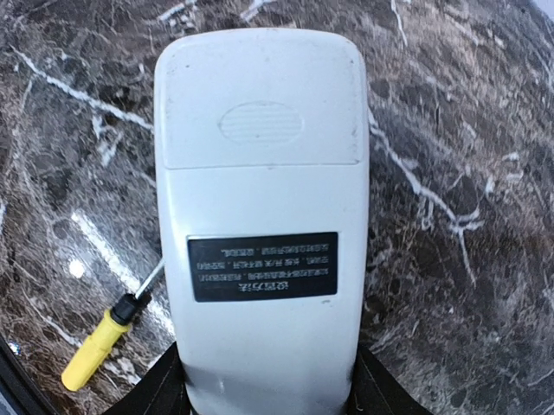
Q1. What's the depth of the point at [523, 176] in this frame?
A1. From the lens, the point at [523, 176] is about 18.8 cm away.

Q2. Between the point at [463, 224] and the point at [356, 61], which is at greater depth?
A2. Between the point at [463, 224] and the point at [356, 61], the more distant from the lens is the point at [463, 224].

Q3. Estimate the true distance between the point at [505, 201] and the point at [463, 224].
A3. The segment joining the point at [505, 201] and the point at [463, 224] has a length of 5.1 cm.

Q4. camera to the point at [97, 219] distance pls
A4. Looking through the camera, the point at [97, 219] is about 18.4 cm away.

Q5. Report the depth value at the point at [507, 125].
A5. The distance from the camera to the point at [507, 125] comes out to 19.3 cm.

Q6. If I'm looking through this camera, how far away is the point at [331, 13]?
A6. The estimated depth of the point at [331, 13] from the camera is 20.5 cm.

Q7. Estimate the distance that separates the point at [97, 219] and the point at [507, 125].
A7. The point at [507, 125] lies at a distance from the point at [97, 219] of about 33.7 cm.

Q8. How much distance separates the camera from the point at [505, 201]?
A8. The distance from the camera to the point at [505, 201] is 18.5 cm.

